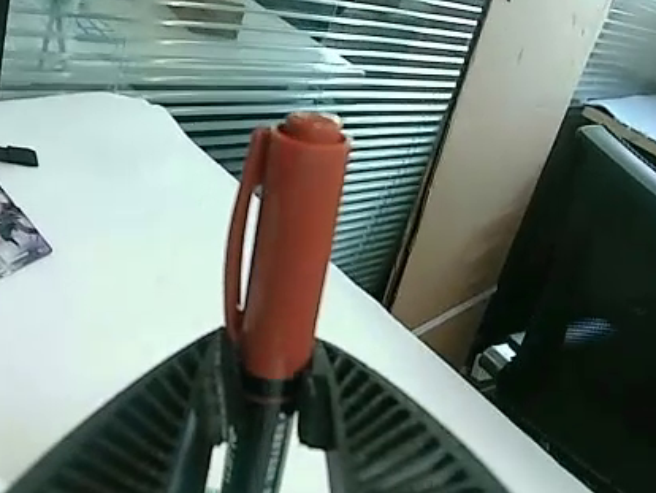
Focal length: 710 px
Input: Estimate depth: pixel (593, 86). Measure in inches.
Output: about 58.6 inches
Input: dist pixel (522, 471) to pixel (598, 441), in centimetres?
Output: about 21.8 centimetres
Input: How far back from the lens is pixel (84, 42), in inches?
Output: about 28.5 inches
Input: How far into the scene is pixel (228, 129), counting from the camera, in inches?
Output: about 36.3 inches
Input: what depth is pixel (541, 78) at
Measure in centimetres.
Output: about 125.0 centimetres
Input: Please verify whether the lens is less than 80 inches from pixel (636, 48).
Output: yes
